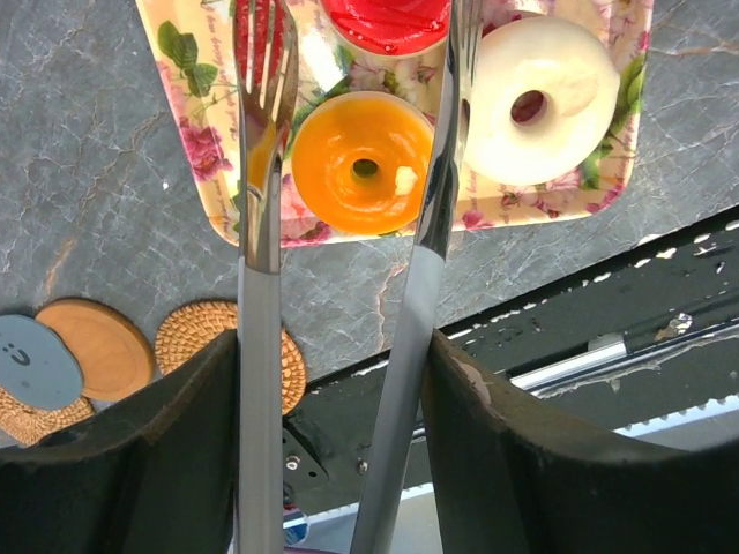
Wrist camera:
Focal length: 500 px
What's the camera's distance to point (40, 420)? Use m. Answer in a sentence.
The camera is separated from point (40, 420) by 0.386 meters.

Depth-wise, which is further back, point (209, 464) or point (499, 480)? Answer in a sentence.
Of point (209, 464) and point (499, 480), the one farther from the camera is point (209, 464).

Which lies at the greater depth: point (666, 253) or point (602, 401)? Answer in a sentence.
Checking point (666, 253) against point (602, 401), the farther from the camera turns out to be point (602, 401).

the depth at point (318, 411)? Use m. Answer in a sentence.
The z-distance from the camera to point (318, 411) is 0.357 meters.

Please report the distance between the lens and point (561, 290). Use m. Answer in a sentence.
From where the picture was taken, point (561, 290) is about 0.292 meters away.

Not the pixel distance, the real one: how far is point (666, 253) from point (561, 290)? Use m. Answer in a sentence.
From point (666, 253) to point (561, 290) it is 0.055 meters.

